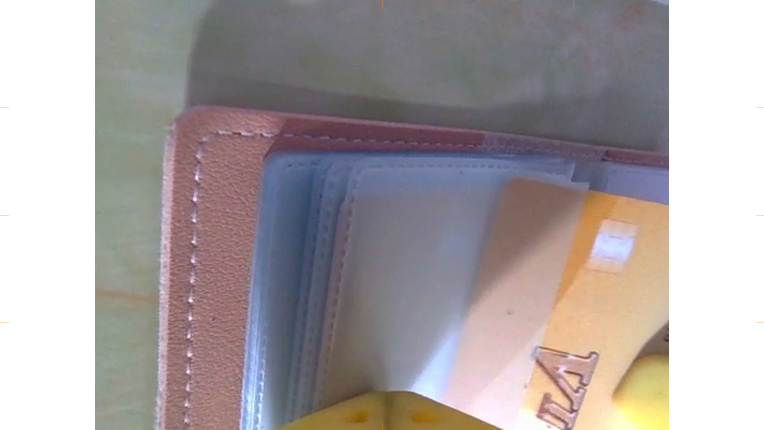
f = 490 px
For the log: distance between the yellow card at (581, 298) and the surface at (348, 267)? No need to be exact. 61 mm
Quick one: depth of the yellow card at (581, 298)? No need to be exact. 108 mm
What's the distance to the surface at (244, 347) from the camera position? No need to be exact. 73 mm
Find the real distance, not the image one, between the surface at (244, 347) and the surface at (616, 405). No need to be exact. 90 mm
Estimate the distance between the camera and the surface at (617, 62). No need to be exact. 121 mm
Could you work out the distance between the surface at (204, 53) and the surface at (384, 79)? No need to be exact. 30 mm
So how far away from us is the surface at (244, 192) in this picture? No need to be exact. 65 mm
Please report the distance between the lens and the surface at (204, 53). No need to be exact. 64 mm
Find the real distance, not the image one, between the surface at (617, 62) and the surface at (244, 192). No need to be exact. 100 mm
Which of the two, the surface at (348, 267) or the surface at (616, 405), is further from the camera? the surface at (616, 405)
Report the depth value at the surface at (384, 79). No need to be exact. 82 mm
